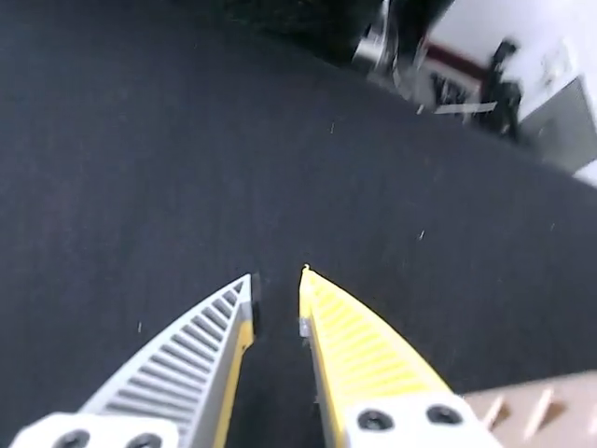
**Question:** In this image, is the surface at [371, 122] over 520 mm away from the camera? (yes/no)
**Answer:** No

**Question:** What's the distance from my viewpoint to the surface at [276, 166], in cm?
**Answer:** Around 19.2 cm

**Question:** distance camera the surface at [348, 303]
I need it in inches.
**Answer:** Around 4.5 in

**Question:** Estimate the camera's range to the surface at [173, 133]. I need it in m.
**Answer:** Around 0.184 m

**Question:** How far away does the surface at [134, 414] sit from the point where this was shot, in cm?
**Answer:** Around 7.9 cm

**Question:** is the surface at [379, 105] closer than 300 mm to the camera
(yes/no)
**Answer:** Yes

